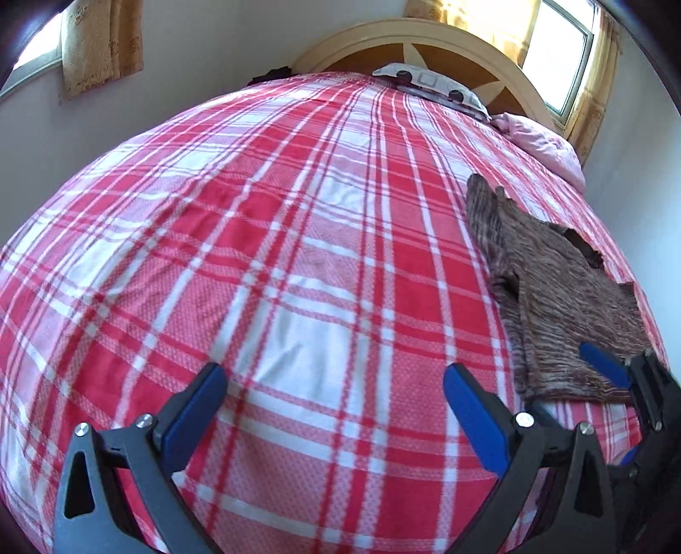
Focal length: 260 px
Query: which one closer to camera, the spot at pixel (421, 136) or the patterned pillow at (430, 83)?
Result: The spot at pixel (421, 136).
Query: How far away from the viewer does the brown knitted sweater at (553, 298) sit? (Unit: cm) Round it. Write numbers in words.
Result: Nineteen centimetres.
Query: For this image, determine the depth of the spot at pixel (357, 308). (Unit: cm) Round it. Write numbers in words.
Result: Fifteen centimetres.
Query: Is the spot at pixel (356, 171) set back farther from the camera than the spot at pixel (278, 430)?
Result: Yes.
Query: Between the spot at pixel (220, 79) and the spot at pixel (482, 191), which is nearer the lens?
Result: The spot at pixel (482, 191).
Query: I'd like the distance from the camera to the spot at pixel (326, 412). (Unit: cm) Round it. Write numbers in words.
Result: Eleven centimetres.
